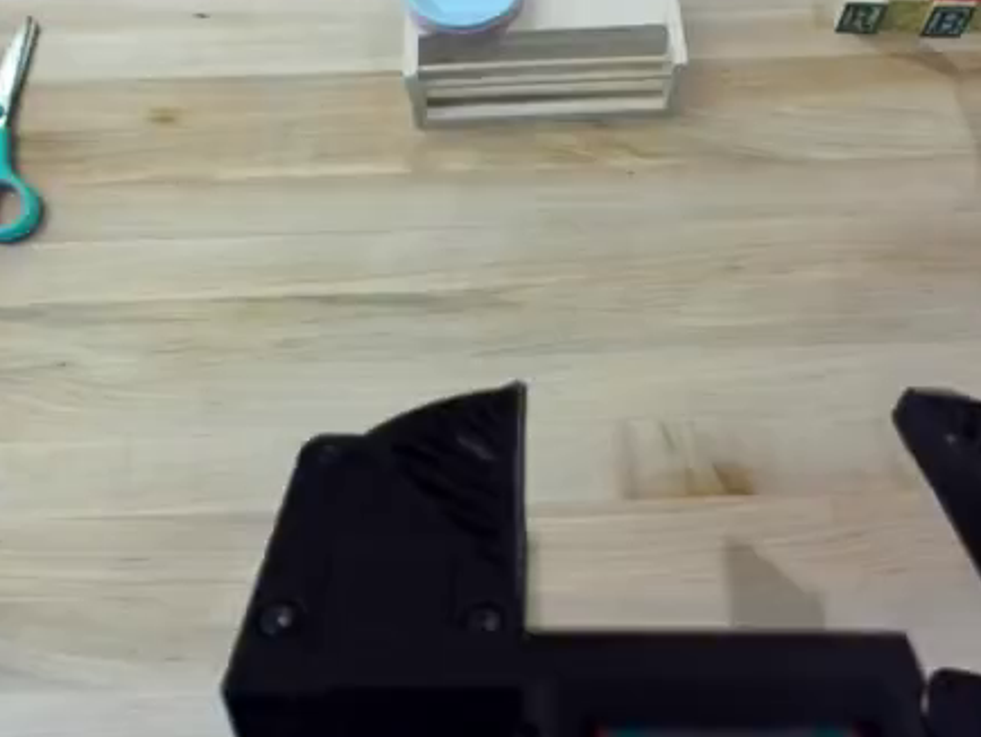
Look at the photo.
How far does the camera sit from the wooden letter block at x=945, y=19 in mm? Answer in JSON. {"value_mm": 590}
